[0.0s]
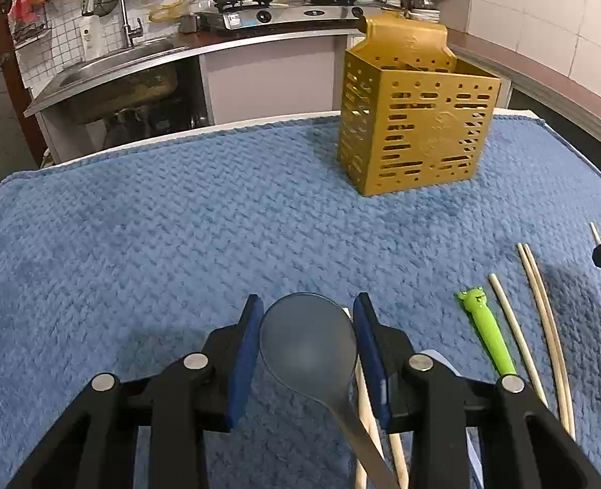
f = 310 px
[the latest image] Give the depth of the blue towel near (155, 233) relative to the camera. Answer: Approximately 27.0 centimetres
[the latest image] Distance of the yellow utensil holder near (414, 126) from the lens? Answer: Approximately 25.8 centimetres
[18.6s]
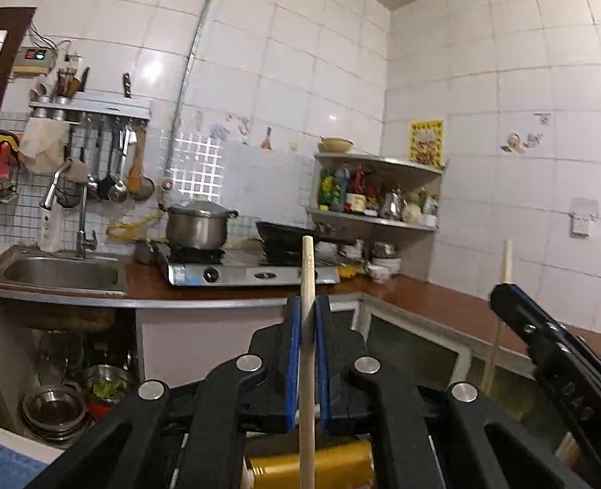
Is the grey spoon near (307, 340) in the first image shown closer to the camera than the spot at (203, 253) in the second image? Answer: Yes
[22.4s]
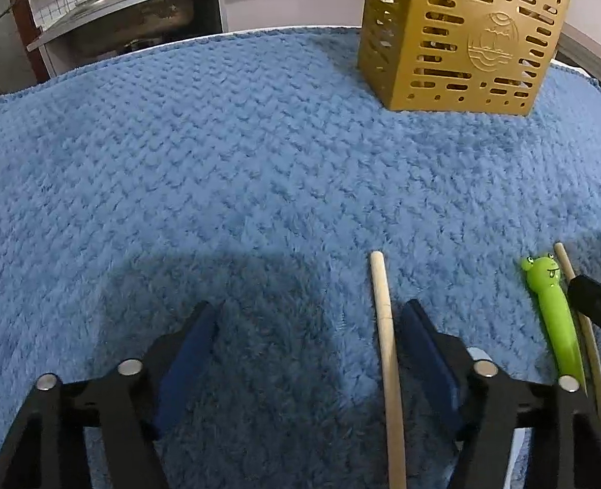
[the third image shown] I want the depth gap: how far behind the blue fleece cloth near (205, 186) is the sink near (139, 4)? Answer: Approximately 48.6 centimetres
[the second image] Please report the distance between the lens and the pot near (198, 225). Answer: Approximately 108.9 centimetres
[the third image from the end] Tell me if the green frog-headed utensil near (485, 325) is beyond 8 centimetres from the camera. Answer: Yes
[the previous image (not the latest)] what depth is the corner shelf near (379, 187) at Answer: Approximately 178.6 centimetres
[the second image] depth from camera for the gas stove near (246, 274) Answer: Approximately 110.9 centimetres
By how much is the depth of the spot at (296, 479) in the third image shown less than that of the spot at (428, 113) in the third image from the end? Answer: 16.3 centimetres
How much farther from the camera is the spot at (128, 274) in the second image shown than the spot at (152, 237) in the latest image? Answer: 88.4 centimetres
